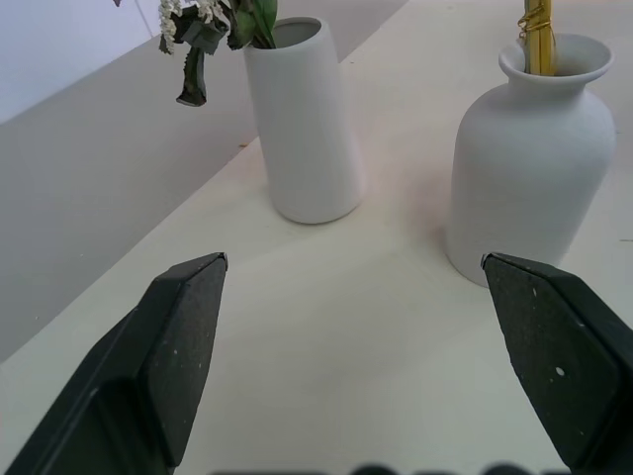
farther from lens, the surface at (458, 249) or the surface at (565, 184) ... The surface at (458, 249).
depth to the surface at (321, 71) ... 0.24 meters.
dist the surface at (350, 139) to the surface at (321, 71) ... 0.06 meters.
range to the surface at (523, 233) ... 0.21 meters.
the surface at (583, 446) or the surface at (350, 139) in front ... The surface at (583, 446).
